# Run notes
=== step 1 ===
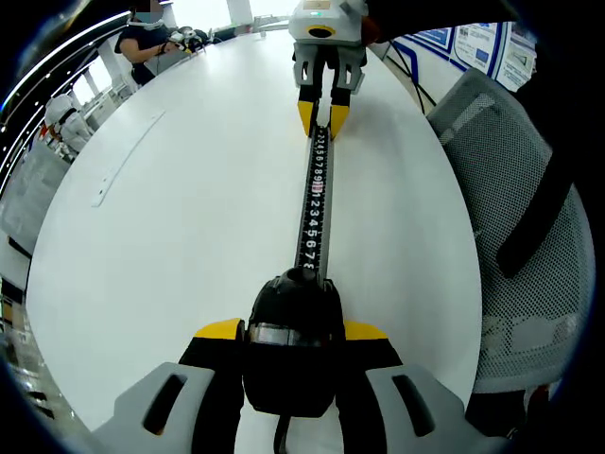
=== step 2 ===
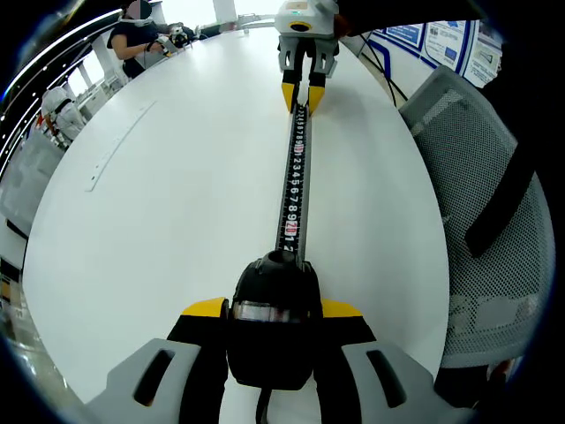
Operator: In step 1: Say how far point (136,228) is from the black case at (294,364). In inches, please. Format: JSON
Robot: {"estimate_in": 10.4}
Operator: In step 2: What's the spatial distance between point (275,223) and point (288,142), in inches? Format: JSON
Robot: {"estimate_in": 4.6}
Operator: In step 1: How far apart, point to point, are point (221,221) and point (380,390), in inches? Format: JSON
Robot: {"estimate_in": 7.9}
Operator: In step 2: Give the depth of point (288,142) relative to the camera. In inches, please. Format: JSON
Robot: {"estimate_in": 9.4}
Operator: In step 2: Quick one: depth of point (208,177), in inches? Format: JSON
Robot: {"estimate_in": 8.7}
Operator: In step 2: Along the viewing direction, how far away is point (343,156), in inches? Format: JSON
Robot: {"estimate_in": 8.9}
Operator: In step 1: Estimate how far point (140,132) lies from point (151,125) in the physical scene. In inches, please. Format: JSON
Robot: {"estimate_in": 1.6}
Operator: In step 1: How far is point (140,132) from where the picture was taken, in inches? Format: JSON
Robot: {"estimate_in": 13.5}
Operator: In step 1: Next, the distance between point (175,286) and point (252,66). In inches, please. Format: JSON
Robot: {"estimate_in": 24.8}
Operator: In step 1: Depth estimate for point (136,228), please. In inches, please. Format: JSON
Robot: {"estimate_in": 8.2}
